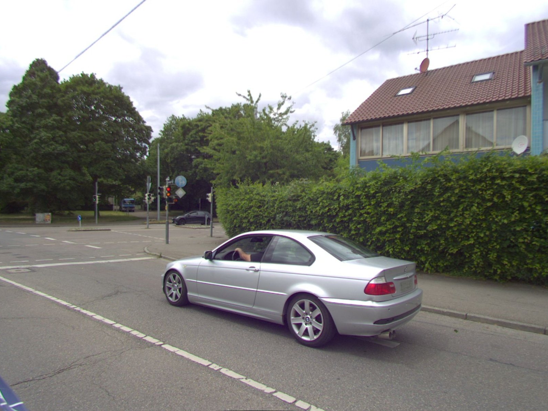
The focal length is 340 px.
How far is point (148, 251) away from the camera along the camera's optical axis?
1343 centimetres

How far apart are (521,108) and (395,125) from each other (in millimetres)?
4601

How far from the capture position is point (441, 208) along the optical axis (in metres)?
8.38

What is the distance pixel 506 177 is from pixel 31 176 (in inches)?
1550

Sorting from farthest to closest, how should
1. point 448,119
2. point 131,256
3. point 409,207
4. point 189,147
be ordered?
1. point 189,147
2. point 448,119
3. point 131,256
4. point 409,207

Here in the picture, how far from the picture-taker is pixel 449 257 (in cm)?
882

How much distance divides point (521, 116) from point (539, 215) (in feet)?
25.7

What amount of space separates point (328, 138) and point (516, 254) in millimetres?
10865

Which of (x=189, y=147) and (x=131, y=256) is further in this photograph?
(x=189, y=147)

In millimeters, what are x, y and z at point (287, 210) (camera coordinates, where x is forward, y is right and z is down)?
(12390, 485, 169)

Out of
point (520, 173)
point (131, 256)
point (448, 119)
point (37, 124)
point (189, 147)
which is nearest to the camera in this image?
point (520, 173)

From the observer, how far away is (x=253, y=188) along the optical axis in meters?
14.4

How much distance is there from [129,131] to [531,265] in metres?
41.8

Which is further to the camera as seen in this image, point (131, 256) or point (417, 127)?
point (417, 127)

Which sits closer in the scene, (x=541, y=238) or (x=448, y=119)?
(x=541, y=238)

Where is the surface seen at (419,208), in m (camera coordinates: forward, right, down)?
(8.73, 3.62, 0.07)

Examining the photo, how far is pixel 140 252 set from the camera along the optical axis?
1293cm

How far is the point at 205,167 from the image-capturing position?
38.3 meters

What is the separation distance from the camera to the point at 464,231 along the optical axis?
8104 mm

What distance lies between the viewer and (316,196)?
11.2 metres

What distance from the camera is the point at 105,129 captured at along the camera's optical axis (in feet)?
123

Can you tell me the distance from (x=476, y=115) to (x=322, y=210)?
8218 mm

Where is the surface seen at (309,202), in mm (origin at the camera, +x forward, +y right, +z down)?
(11119, 1151, -109)
